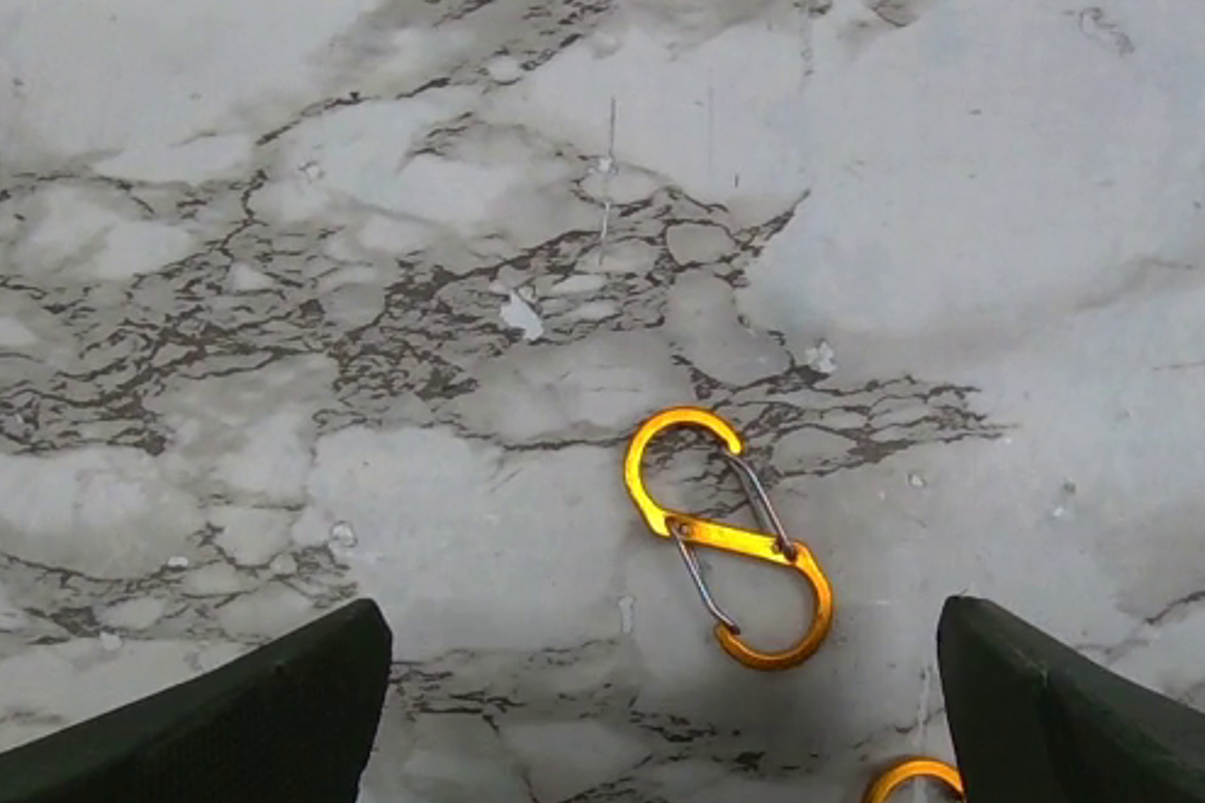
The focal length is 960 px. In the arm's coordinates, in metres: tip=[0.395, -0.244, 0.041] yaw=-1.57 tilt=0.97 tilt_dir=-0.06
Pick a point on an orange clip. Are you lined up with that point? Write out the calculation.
Orange clip: pixel (775, 548)
Spot straight below the gripper: (657, 616)
Offset right in the picture ≈ 0.021 m
Offset up in the picture ≈ 0.012 m
Picture right, in the arm's axes = (cos(yaw), sin(yaw)) = (cos(-1.57), sin(-1.57)) = (0.001, -1.000)
Picture up, in the arm's axes = (-sin(yaw), cos(yaw)) = (1.000, 0.001)
Move = offset right × picture right + offset up × picture up = 0.021 × (0.001, -1.000) + 0.012 × (1.000, 0.001) = (0.012, -0.021) m
Target = tip + move = (0.395, -0.244) + (0.012, -0.021) = (0.407, -0.265) m
Length of the move = √(0.012² + (-0.021)²) = 0.024 m
Lined up (within 0.02 m)? 0.024 ≥ 0.02, so no
